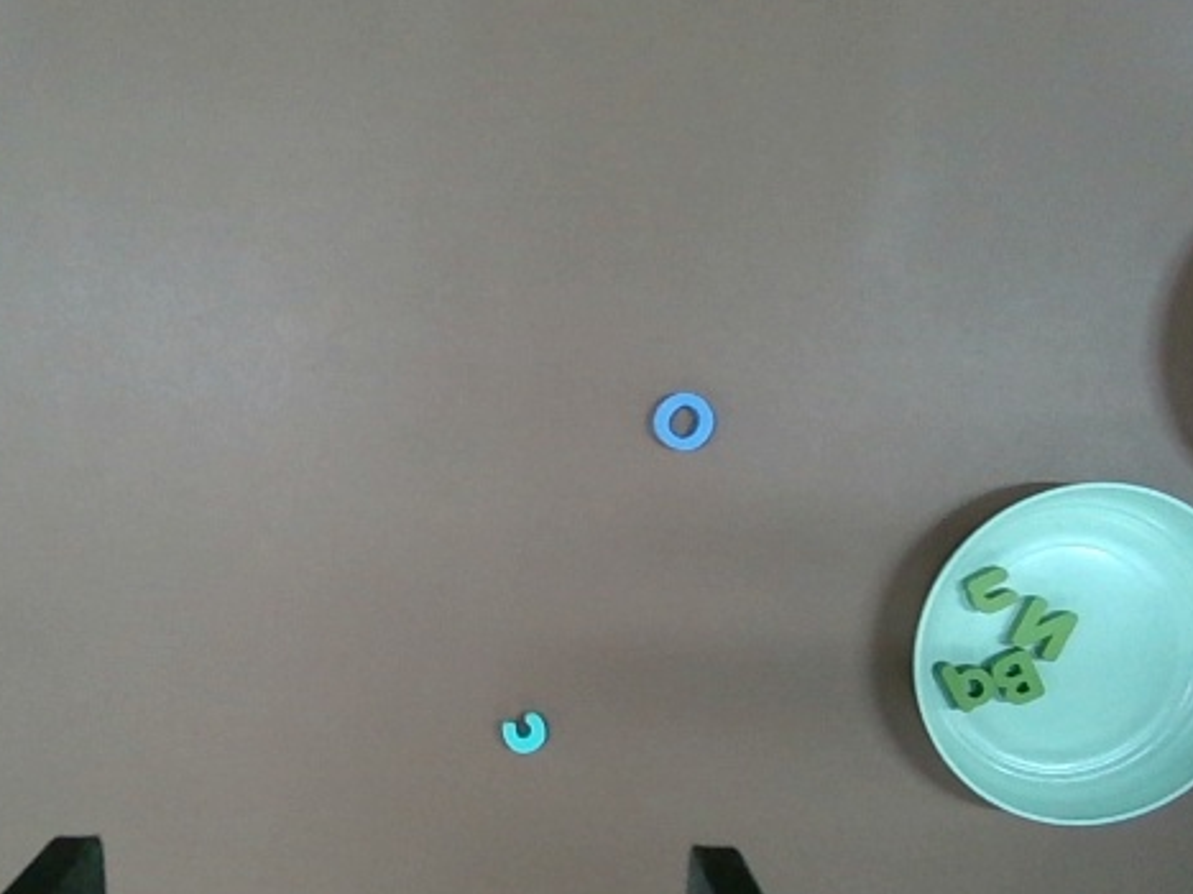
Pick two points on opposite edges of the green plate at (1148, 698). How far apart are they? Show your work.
True size: about 19.2 cm
Edges: (1017, 507), (1164, 802)
Apparent size = sqrt((1164 - 1017)^2 + (802 - 507)^2) = 330 px
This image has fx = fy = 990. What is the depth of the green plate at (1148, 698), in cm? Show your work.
Distance = focal length * true size / apparent size = 990 * 19.2 / 330 = 57.6 cm
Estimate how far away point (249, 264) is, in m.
0.56
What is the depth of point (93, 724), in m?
0.59
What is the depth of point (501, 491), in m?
0.57
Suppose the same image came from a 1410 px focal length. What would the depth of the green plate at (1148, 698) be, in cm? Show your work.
Distance = focal length * true size / apparent size = 1410 * 19.2 / 330 = 82.0 cm
